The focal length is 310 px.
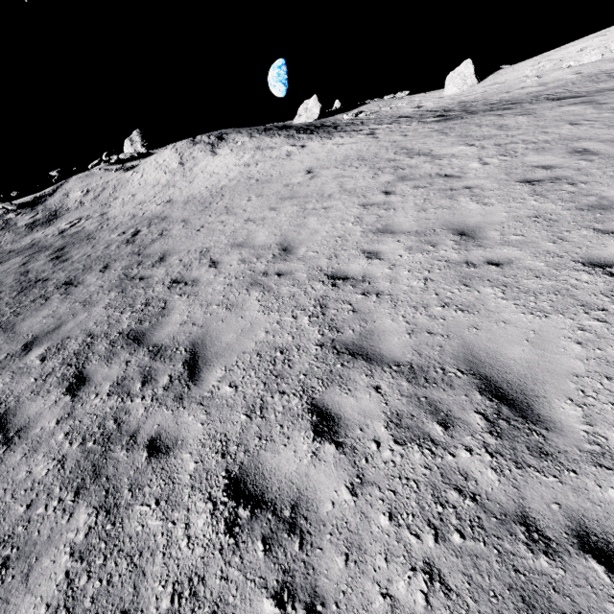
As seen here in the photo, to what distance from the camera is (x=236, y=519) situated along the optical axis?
2.79 m

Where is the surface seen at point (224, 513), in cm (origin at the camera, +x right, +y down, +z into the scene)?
(-76, 192, 285)

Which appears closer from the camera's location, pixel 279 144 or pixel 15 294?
pixel 15 294

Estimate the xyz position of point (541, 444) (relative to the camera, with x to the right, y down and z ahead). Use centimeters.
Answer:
(214, 126, 280)

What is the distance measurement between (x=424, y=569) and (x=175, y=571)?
2.00 metres

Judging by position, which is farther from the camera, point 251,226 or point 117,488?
point 251,226

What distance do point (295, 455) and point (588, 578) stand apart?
233 centimetres

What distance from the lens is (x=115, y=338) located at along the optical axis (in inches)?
232

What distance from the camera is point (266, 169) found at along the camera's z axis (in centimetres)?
1820

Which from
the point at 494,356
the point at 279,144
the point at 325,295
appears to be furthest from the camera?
the point at 279,144

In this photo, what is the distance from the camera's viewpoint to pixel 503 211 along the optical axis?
22.3ft

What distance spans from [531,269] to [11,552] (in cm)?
733

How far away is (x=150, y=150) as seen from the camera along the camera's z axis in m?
31.5

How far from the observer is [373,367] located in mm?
3973

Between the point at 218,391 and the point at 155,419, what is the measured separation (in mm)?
837

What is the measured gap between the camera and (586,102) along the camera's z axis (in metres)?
12.6

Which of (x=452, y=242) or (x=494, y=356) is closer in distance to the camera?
(x=494, y=356)

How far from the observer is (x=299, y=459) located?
3.15 metres

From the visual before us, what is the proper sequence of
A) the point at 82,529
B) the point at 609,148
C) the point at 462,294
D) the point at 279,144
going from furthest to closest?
the point at 279,144, the point at 609,148, the point at 462,294, the point at 82,529

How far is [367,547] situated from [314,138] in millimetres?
25142

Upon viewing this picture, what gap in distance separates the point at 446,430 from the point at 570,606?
52.9 inches

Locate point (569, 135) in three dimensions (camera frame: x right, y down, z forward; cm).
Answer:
(829, -541, 970)

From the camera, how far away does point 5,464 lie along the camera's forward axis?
3.79 meters
